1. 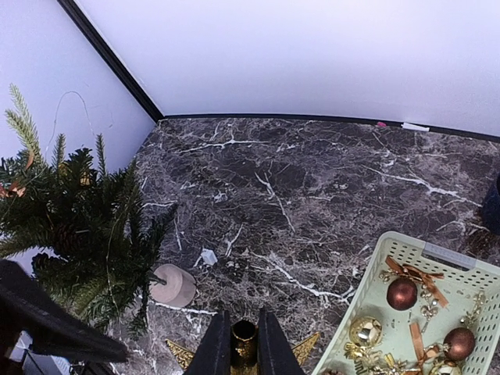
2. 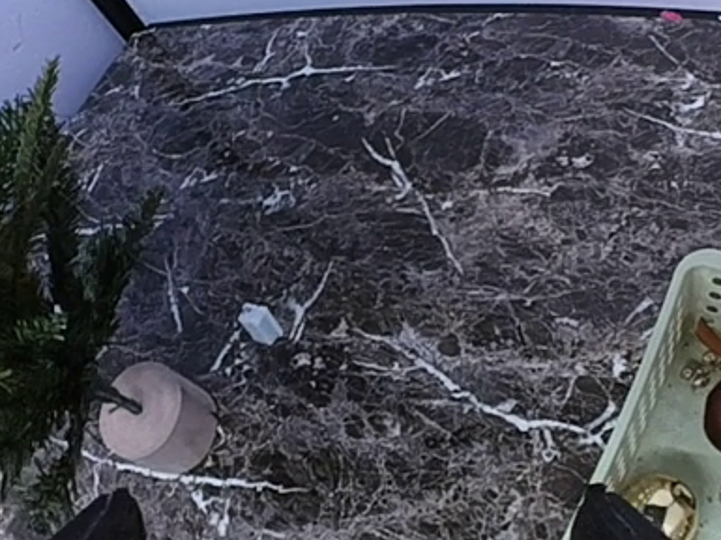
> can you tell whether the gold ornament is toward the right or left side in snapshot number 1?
right
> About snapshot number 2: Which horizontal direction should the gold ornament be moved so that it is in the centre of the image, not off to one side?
left
